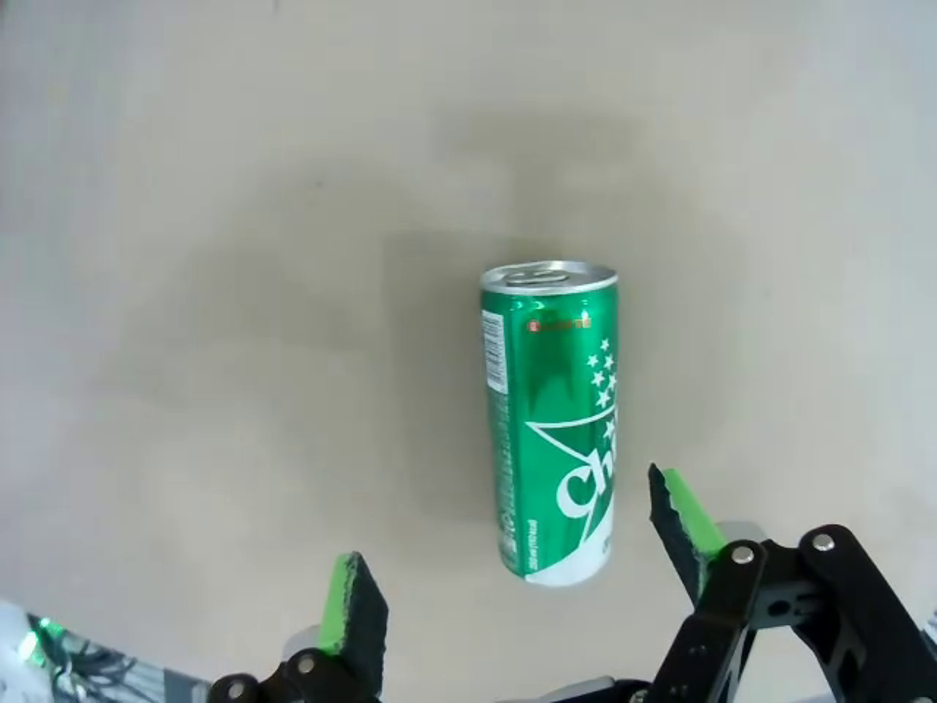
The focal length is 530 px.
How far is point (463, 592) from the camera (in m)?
0.285
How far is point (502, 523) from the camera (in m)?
0.212
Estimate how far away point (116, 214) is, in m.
0.204
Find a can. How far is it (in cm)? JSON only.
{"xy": [552, 425], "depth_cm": 18.4}
